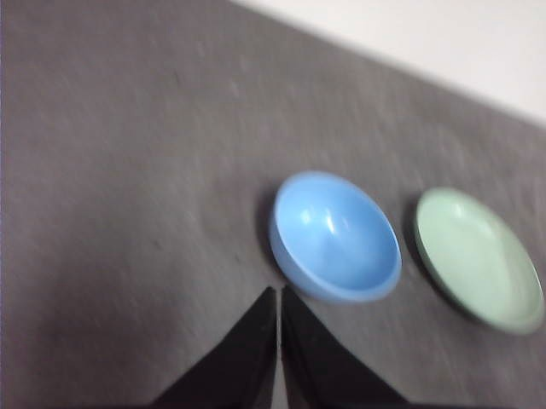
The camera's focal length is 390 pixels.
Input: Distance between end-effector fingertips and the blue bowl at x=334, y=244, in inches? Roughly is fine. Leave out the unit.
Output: 11
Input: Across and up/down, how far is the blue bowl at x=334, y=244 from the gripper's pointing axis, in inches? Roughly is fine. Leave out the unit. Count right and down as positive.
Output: (2, 4)
